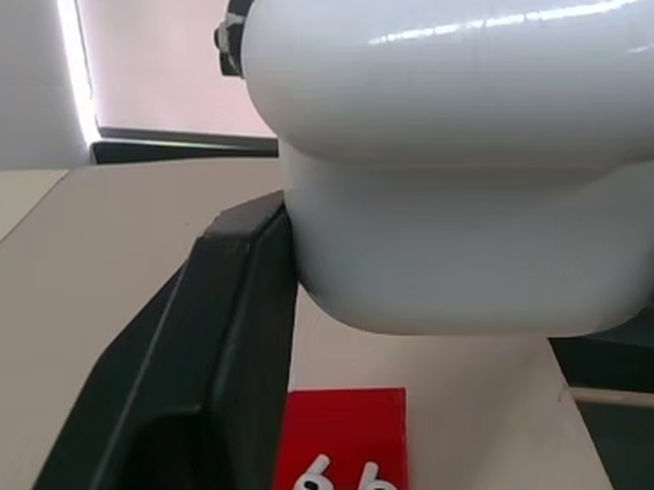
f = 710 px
Pixel [378, 289] has a depth from the camera of 3.7 in.
In this image, the depth of pixel [254, 31] is roughly 3.1 in.
From the lens, pixel [570, 266] is about 3.4 in away.
Pixel [547, 45] sits 2.7 in from the camera.
